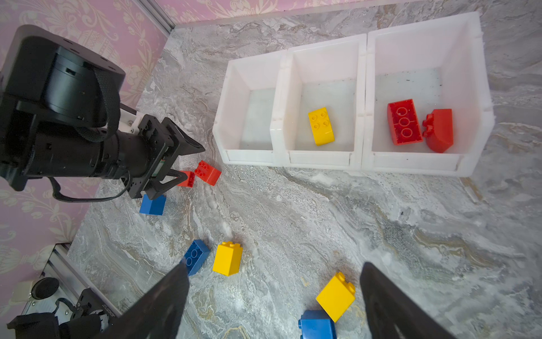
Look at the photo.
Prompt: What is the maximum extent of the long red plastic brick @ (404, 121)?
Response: 6.2 centimetres

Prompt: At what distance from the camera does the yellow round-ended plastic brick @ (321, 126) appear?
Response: 32.2 centimetres

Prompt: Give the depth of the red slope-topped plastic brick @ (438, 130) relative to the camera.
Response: 24.9 centimetres

